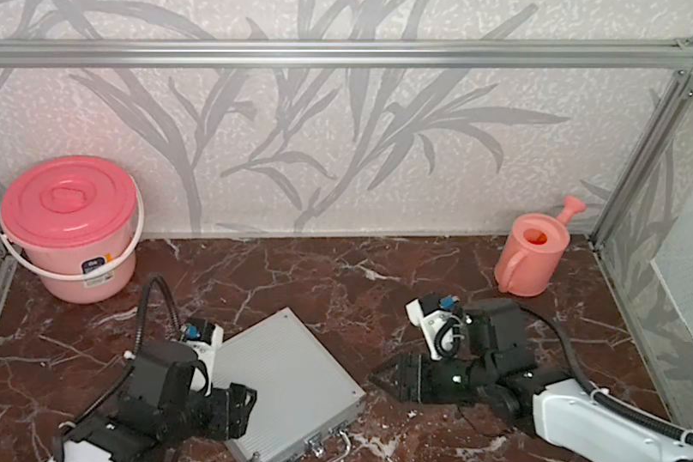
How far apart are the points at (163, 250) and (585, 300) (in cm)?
78.5
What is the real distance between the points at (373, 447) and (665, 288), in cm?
47.7
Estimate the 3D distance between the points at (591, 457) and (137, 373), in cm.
45.5
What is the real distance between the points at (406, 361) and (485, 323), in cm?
12.0
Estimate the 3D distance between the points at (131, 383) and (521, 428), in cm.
42.1
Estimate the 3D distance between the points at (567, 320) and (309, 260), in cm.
47.2
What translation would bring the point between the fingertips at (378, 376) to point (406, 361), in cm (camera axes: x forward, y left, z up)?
-8.4, -2.3, 3.0
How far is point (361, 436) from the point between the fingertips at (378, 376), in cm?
12.5
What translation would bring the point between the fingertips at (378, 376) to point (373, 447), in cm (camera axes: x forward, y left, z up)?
6.0, -0.2, -11.6
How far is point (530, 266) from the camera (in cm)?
108.4
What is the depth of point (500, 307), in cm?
72.5
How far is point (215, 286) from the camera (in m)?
1.162
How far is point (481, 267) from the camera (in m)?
1.191
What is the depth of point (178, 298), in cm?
114.2
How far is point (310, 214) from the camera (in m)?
1.244
